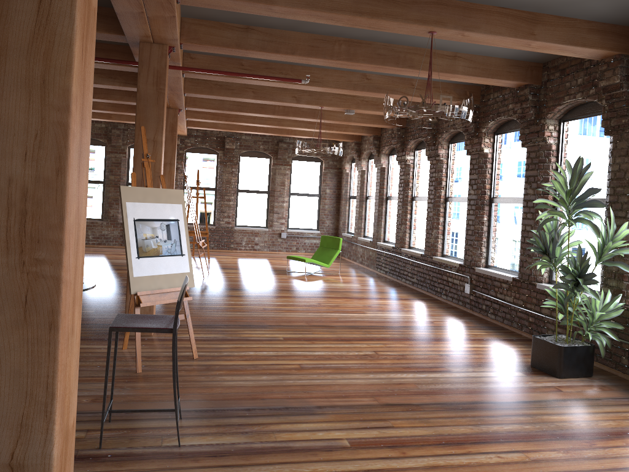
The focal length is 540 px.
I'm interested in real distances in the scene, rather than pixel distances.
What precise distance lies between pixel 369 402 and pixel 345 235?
35.3 ft

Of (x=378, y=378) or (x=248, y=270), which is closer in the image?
(x=378, y=378)

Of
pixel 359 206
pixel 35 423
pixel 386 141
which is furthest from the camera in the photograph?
pixel 359 206

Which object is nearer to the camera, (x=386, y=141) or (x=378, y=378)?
(x=378, y=378)

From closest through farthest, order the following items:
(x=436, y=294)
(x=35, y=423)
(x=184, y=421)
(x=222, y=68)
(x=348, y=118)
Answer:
(x=35, y=423), (x=184, y=421), (x=222, y=68), (x=436, y=294), (x=348, y=118)

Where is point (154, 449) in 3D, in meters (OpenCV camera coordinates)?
(-0.95, 1.42, 3.23)

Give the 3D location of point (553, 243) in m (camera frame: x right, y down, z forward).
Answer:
(2.31, 0.32, 5.26)

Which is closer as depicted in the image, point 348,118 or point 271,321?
point 271,321

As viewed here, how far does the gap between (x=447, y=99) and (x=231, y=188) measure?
1104 cm

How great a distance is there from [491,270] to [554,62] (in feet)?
9.64

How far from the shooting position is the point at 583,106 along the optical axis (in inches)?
246

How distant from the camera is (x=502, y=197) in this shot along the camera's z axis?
25.7ft

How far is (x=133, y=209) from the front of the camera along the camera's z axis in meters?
4.83

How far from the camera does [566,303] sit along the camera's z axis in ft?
16.6

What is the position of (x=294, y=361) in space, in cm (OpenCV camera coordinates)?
(-19, 143, 516)

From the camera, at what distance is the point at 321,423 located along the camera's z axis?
3.75 meters

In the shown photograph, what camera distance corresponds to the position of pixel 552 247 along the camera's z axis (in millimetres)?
5269

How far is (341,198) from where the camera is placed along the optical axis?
51.2ft

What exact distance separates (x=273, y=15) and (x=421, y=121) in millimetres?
1751

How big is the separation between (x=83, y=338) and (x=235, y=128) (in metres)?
8.31

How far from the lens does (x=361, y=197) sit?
13866mm

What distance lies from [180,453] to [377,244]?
9.44 meters

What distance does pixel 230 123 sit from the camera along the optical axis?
38.9 ft
